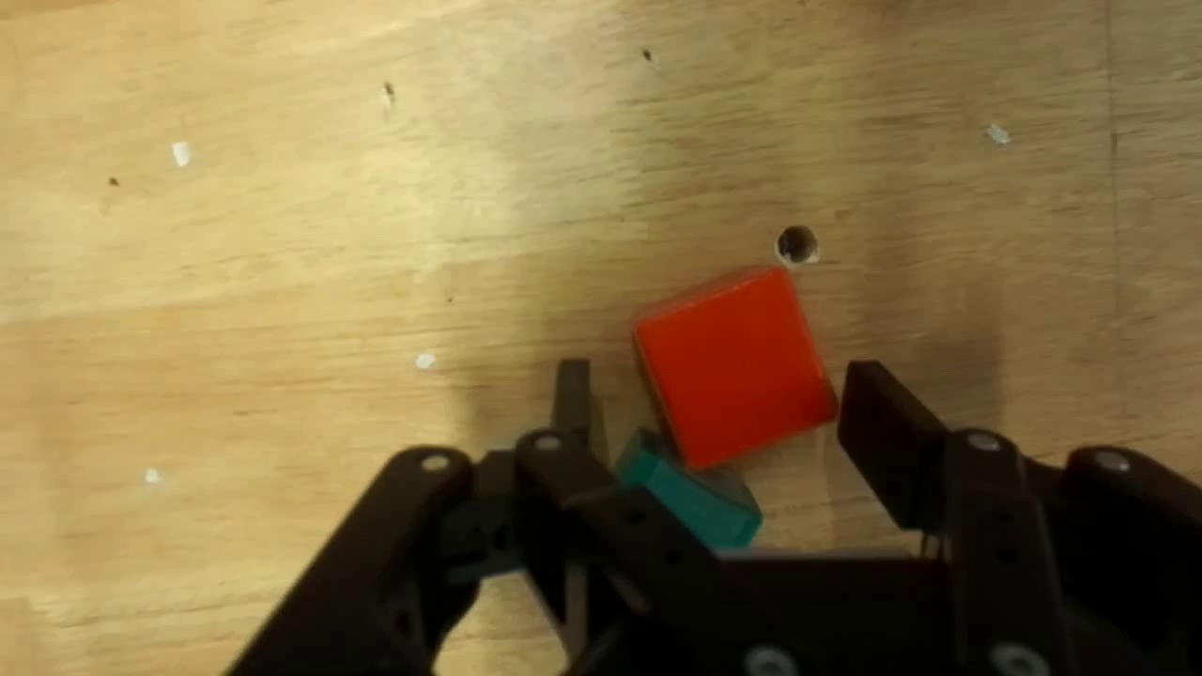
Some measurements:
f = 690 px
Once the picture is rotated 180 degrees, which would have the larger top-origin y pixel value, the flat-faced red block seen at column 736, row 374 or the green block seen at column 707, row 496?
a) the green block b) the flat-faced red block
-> b) the flat-faced red block
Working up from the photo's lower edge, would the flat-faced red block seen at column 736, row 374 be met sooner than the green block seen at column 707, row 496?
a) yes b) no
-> b) no
